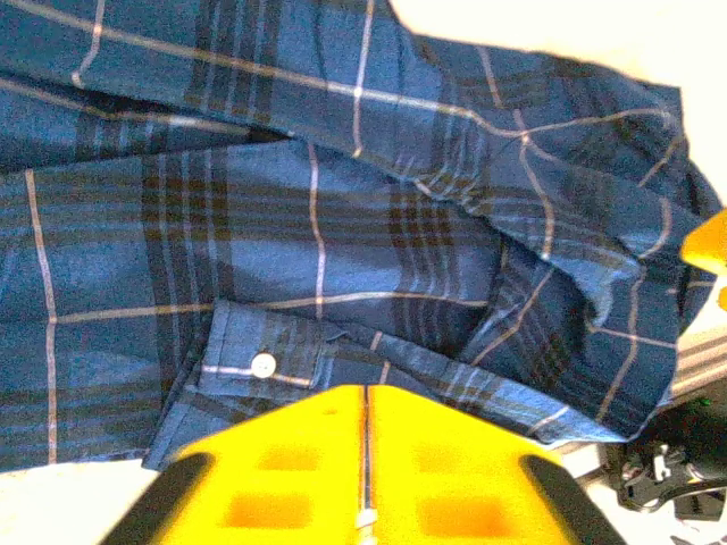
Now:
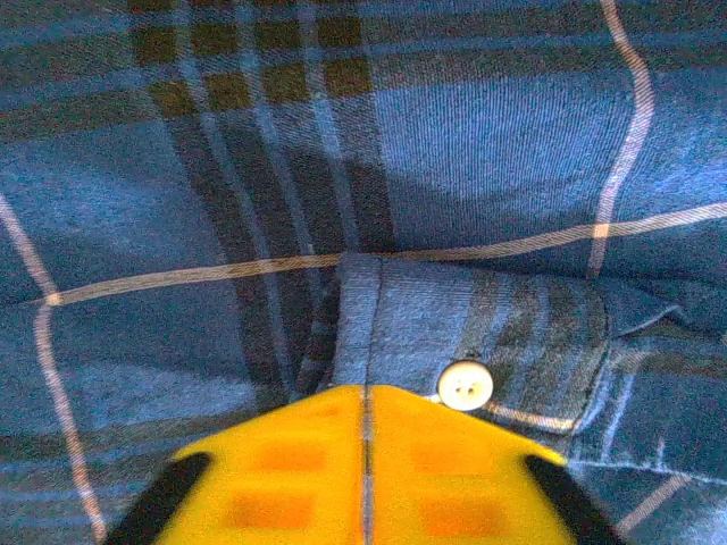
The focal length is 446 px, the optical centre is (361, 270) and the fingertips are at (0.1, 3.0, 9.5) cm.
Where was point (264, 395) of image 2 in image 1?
[164, 370]
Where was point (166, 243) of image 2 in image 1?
[126, 294]
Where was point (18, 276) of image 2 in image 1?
[41, 307]
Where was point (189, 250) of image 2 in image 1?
[137, 298]
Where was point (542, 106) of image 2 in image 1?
[290, 250]
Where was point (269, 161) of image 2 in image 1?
[186, 261]
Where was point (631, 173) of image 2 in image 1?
[324, 277]
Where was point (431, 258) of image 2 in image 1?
[251, 307]
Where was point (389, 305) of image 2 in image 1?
[232, 322]
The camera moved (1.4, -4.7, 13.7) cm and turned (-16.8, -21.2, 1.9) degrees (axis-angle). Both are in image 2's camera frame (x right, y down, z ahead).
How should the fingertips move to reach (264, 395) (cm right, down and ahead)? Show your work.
Match in image 1: (164, 370)
Lens distortion: small
With the camera's turn undone = (164, 370) rotated by (16.8, 21.2, -1.9) degrees = (345, 237)
Disparity in y = 237 - 395 = -158 px
Pixels from centre = 237 - 270 = -33 px
Depth = (focal length * move down - pixels from centre * move ahead) / disparity = (446 * (-4.7) - (-33) * 13.7) / (-158) = (-2096.2 - (-452.1)) / (-158) = -1644.1 / (-158) = 10.4 cm
Right of the camera = (x - centre x) * depth / focal length = (264 - 361) * 10.4 / 446 = -2.3 cm
Down from the camera = (y - centre y) * depth / focal length = (395 - 270) * 10.4 / 446 = 2.9 cm
Offset = (right, down, depth) - fingertips = (-2.3, 2.9, 10.4) - (0.1, 3.0, 9.5) = (-2.4, -0.1, 0.9) cm
Between the fingers? maybe
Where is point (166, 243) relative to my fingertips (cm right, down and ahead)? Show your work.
Match in image 1: (126, 294)
Lens distortion: small
With the camera's turn undone = (126, 294) rotated by (16.8, 21.2, -1.9) degrees = (306, 169)
Disparity in x = 306 - 166 = 140 px
Pixels from centre = 306 - 361 = -55 px
Depth = (focal length * move right - pixels from centre * move ahead) / disparity = (446 * 1.4 - (-55) * 13.7) / 140 = (624.4 - (-753.5)) / 140 = 1377.9 / 140 = 9.8 cm
Right of the camera = (x - centre x) * depth / focal length = (166 - 361) * 9.8 / 446 = -4.3 cm
Down from the camera = (y - centre y) * depth / focal length = (243 - 270) * 9.8 / 446 = -0.6 cm
Offset = (right, down, depth) - fingertips = (-4.3, -0.6, 9.8) - (0.1, 3.0, 9.5) = (-4.4, -3.6, 0.3) cm
Between the fingers? no
